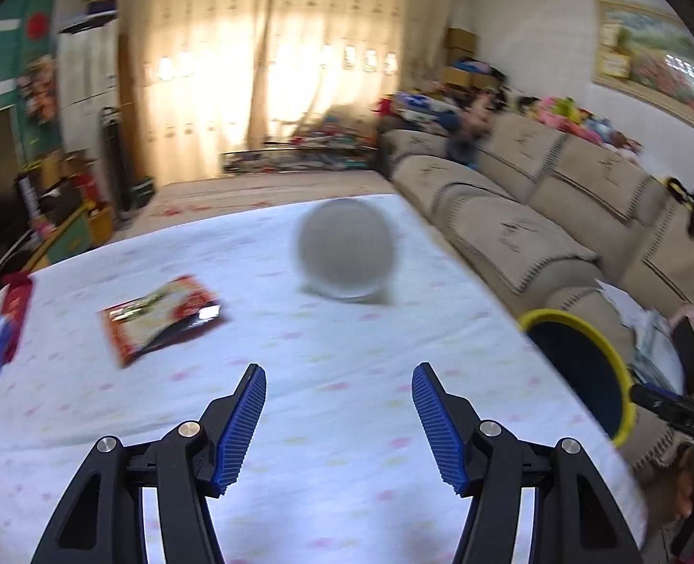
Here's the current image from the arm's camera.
camera to the point at (266, 191) longer than camera to the beige sofa at (531, 222)? Return JSON. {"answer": true}
What's the camera's distance to the red snack wrapper? Use m. Roughly is fine. Return JSON. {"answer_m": 0.2}
Which lies at a shorter distance from the camera: the point at (371, 126) or the white tablecloth at (319, 468)? Return JSON. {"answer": "white tablecloth at (319, 468)"}
What is the distance between the camera and the point at (309, 143)? Use m. Roughly is fine. Return JSON. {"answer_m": 2.3}
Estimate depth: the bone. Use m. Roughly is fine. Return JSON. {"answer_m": null}
What's the straight distance from the yellow-rimmed bin at (575, 319) over to the point at (394, 357)? Use m. Roughly is fine. Return JSON. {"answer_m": 0.3}
